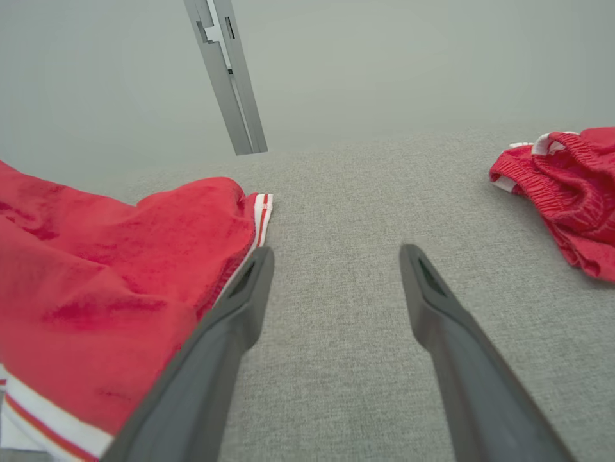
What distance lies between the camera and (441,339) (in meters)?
0.073

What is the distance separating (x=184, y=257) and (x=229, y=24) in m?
0.536

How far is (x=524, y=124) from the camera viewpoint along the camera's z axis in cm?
38.2

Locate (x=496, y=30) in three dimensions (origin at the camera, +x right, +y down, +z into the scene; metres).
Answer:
(0.354, -0.376, 0.560)

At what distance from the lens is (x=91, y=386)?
136 mm

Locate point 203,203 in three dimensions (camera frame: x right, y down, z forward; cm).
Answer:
(-7.6, -1.9, 23.2)

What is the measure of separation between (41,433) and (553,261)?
0.289 meters

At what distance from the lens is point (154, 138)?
71.0 cm

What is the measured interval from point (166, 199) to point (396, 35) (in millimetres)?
550

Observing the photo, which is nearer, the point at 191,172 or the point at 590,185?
the point at 590,185

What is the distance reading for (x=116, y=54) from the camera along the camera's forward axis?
1.979 ft

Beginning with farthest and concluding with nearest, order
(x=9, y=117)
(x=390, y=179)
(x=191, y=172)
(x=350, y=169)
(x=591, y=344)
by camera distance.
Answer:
(x=9, y=117), (x=191, y=172), (x=350, y=169), (x=390, y=179), (x=591, y=344)

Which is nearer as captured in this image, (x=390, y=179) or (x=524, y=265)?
(x=524, y=265)

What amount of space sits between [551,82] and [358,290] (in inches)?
28.19

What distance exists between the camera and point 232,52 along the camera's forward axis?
0.602 meters

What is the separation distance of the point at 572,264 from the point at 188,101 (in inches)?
27.17

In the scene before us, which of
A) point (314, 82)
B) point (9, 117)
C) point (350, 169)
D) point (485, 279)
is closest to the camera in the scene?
point (485, 279)

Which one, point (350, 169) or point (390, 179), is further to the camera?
point (350, 169)

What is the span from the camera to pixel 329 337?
0.591ft

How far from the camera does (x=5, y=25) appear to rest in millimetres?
568

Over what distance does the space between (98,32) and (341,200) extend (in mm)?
613

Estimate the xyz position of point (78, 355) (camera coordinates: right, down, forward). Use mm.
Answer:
(-105, 57, 146)

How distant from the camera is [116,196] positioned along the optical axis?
0.357m
